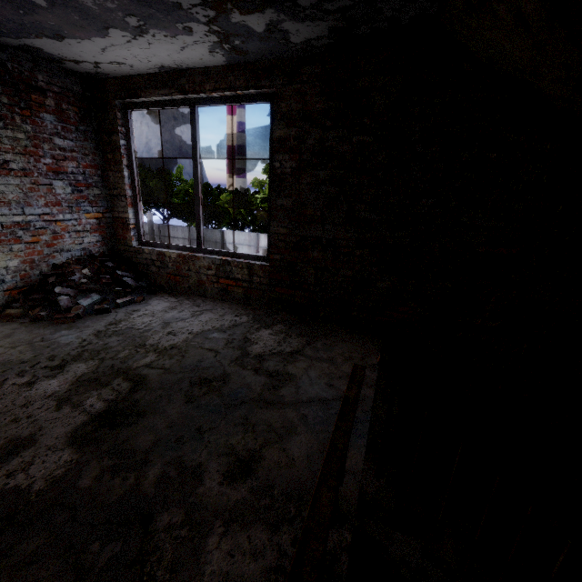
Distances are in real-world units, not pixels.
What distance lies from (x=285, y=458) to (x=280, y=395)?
654mm

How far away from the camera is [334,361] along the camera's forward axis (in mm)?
3139

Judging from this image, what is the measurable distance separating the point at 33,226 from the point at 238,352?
3.42 metres

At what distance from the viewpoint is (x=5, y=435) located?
2.02 meters

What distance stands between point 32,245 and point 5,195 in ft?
2.17

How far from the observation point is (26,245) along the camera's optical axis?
3945 mm

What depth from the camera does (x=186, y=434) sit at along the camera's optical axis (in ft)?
6.91

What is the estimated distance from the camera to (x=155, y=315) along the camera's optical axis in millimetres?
4059

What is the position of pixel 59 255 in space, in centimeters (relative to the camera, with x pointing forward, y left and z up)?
(435, 346, 52)

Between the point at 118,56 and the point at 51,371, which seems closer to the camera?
the point at 51,371

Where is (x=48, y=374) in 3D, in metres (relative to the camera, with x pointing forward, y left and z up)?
(2.69, 2.24, -0.77)

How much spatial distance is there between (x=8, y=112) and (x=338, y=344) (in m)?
4.92

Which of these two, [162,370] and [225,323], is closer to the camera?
[162,370]

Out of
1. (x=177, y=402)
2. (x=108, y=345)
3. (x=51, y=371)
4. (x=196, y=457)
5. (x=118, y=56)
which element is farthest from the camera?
(x=118, y=56)

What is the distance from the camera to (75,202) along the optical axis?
4438 millimetres

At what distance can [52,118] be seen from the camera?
13.1 ft

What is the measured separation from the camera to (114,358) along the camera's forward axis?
117 inches

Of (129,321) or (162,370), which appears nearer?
(162,370)

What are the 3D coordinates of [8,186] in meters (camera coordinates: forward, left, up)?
(3.67, 3.56, 1.31)

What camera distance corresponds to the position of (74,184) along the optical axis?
439 centimetres

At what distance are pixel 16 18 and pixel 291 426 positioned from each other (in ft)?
15.3

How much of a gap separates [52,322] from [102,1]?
3.44 meters

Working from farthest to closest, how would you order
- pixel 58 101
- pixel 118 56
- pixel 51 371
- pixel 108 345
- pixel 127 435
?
pixel 58 101 → pixel 118 56 → pixel 108 345 → pixel 51 371 → pixel 127 435
